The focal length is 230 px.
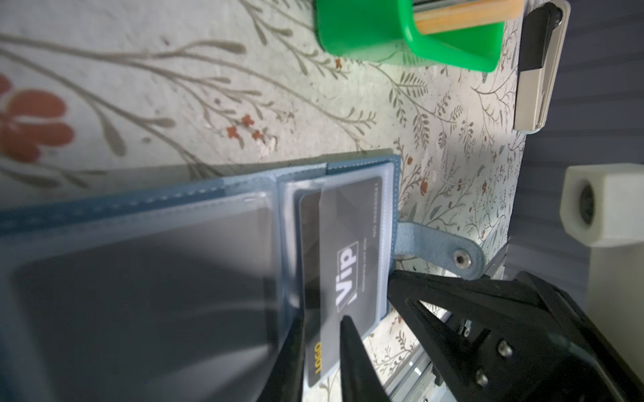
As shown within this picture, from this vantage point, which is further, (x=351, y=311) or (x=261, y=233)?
(x=351, y=311)

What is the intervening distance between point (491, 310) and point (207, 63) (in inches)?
6.17

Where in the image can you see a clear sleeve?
(386,208)

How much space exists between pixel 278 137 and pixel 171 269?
5.1 centimetres

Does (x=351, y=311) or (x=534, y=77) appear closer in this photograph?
(x=351, y=311)

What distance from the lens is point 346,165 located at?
0.336 feet

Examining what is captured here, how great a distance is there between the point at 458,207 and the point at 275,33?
0.762ft

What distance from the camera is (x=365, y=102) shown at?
0.368 feet

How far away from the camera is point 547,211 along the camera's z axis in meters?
0.473

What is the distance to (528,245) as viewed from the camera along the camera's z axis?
1.658 ft

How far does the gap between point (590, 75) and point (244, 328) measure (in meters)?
0.665

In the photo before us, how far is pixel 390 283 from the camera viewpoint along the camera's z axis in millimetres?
146

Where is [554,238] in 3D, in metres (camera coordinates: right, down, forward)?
(0.487, 0.072, 0.471)

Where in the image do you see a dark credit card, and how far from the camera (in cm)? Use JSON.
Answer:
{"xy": [348, 257], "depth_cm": 10.8}

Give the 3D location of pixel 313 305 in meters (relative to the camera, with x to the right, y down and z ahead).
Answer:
(-0.004, 0.041, 0.096)

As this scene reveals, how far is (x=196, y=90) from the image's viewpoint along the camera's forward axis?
63 millimetres

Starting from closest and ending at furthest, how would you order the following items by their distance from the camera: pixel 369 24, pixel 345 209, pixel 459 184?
pixel 369 24
pixel 345 209
pixel 459 184

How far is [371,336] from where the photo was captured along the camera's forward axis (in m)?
0.156

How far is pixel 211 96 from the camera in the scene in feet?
0.216
